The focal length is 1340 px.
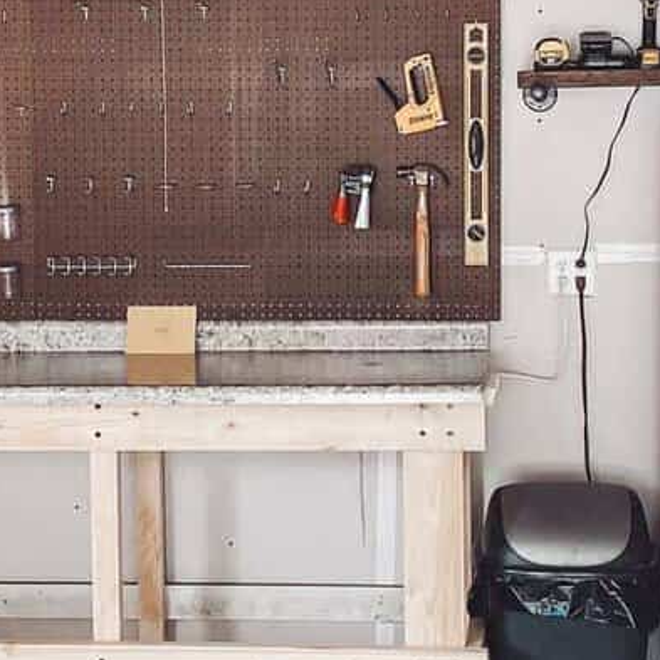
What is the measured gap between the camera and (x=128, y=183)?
3450 millimetres

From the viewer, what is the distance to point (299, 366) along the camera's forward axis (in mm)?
3147

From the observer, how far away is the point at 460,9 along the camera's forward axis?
331cm

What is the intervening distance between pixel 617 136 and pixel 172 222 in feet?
3.79

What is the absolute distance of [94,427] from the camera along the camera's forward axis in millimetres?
2965

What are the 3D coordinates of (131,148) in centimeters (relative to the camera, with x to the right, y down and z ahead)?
(-51, -47, 344)

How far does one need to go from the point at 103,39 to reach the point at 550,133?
3.83 ft

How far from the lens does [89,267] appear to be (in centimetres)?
348

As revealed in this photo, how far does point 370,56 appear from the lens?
131 inches

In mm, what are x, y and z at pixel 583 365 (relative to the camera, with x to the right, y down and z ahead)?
(647, 89, 3400)

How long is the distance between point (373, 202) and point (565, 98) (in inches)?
21.6

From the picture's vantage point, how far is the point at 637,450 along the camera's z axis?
11.2 feet

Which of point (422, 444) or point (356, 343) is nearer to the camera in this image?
point (422, 444)

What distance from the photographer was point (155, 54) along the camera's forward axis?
341 centimetres

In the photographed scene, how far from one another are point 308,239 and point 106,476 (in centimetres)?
82

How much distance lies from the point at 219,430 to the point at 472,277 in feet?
2.71

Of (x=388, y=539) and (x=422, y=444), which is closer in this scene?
(x=422, y=444)

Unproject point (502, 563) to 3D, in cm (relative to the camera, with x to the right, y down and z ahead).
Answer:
(39, 53, 305)

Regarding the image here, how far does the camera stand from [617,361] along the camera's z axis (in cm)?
339

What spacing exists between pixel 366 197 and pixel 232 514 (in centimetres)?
92
